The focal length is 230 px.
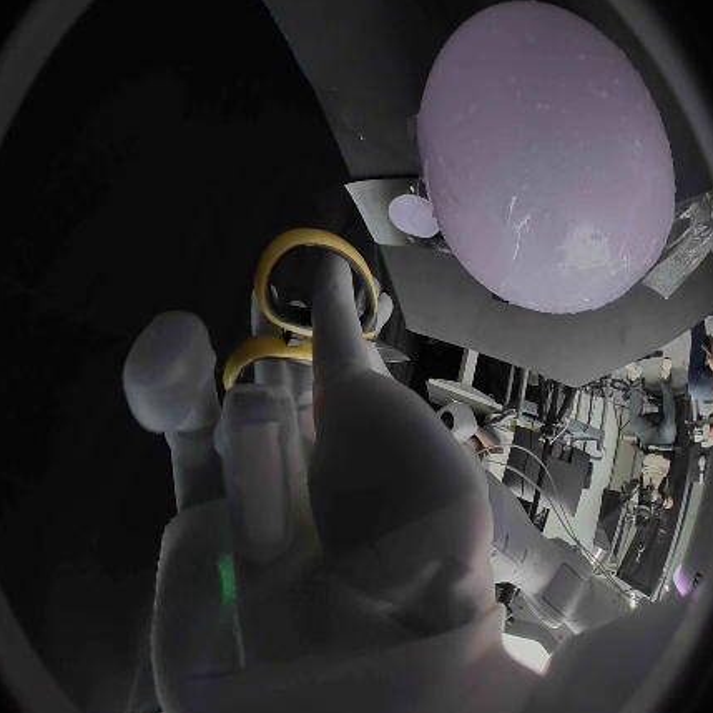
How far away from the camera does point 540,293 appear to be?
10.3 centimetres

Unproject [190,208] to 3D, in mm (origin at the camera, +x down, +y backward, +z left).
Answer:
(-234, -325, 319)

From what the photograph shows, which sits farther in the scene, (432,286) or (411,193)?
(432,286)

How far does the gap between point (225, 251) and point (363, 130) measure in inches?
14.42

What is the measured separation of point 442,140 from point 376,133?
16.4 centimetres

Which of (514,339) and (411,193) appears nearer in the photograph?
(411,193)

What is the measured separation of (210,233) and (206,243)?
0.018m

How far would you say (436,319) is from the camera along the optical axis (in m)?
0.590

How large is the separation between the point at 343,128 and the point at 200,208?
0.322m

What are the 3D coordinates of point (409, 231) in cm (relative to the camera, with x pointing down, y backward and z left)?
(-16.3, -34.1, -8.8)

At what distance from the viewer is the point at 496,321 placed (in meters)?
0.460

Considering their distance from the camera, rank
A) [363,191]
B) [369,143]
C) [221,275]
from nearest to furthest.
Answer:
[369,143] < [363,191] < [221,275]

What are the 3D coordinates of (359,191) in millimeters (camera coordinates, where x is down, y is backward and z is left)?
(-193, -295, -6)

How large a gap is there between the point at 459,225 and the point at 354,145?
0.200 metres

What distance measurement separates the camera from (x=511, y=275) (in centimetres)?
11.0

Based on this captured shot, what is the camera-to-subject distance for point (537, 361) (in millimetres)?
496

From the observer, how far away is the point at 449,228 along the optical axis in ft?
0.427

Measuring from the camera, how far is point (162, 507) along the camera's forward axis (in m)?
0.367

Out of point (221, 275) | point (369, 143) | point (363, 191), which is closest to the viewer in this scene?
point (369, 143)

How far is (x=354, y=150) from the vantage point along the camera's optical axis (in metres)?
0.242

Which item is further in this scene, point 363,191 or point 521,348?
point 521,348

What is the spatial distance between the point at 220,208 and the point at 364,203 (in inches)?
12.41

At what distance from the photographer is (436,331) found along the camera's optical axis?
649 millimetres
